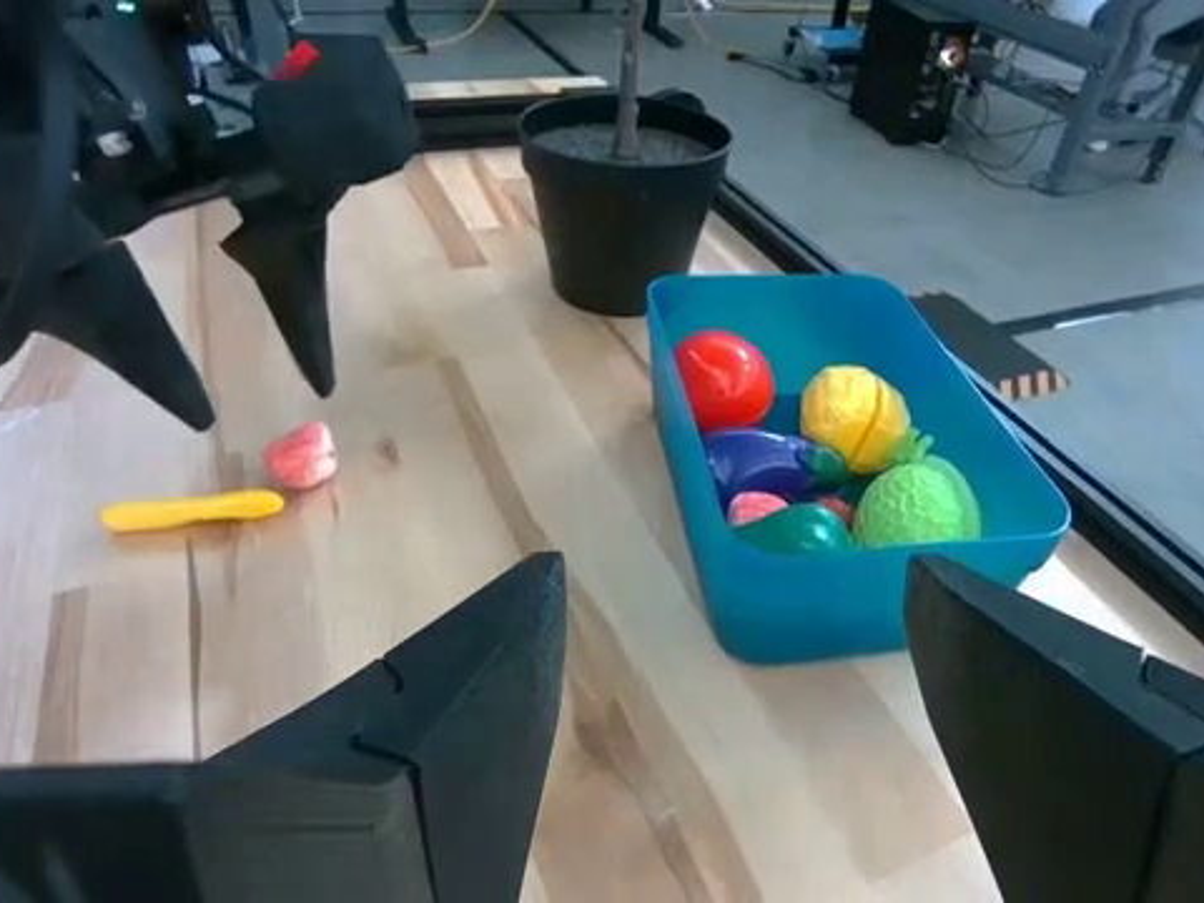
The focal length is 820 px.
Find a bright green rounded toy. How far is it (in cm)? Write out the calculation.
Location: (916, 510)
Opposite edges: (859, 505), (972, 497)
Size in pixels = √((972 - 859)² + (505 - 497)²) = 113 px
Actual size ≈ 4.3 cm
Distance = focal length × actual size / size in pixels = 820 × 4.3 / 113 = 31.2 cm
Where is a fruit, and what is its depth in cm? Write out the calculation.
Location: (854, 410)
Opposite edges: (832, 446), (883, 381)
Size in pixels = √((883 - 832)² + (446 - 381)²) = 83 px
Actual size ≈ 3.7 cm
Distance = focal length × actual size / size in pixels = 820 × 3.7 / 83 = 36.6 cm
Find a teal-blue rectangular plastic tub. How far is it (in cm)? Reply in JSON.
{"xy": [798, 605], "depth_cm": 27.7}
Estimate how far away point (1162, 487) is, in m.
1.75
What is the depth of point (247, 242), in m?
0.26
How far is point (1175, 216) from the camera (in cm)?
293.0
